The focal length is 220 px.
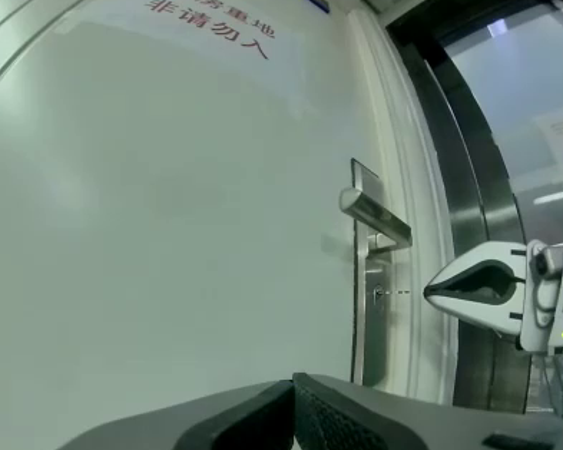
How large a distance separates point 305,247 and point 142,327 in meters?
0.165

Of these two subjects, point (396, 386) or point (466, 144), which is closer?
point (396, 386)

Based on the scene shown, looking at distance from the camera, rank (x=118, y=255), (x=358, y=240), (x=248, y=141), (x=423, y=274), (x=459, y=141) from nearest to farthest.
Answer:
(x=118, y=255), (x=248, y=141), (x=358, y=240), (x=423, y=274), (x=459, y=141)

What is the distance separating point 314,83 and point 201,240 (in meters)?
0.321

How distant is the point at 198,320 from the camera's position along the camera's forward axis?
145 millimetres

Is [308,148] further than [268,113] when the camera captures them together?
Yes

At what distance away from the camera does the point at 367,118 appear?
41.3 cm

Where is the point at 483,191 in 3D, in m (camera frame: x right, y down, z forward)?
(0.639, -0.143, 0.549)

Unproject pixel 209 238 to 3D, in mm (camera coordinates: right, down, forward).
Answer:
(-58, 10, 171)

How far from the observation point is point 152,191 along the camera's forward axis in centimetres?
15.7

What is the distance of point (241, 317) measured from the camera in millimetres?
164

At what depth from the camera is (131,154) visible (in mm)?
156

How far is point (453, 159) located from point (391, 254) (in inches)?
21.15

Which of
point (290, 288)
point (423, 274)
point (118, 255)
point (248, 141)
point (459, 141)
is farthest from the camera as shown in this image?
point (459, 141)

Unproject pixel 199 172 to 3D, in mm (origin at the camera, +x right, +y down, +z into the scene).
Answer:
(-70, -47, 184)

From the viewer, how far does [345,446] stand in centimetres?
5.0

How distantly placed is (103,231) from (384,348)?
1.090ft

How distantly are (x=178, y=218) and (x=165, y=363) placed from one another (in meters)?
0.108

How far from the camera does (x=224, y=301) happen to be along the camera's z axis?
0.526ft

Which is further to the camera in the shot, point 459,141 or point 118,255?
point 459,141

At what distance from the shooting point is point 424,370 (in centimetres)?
23.5

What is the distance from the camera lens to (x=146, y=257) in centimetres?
14.1

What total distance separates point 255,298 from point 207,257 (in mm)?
54
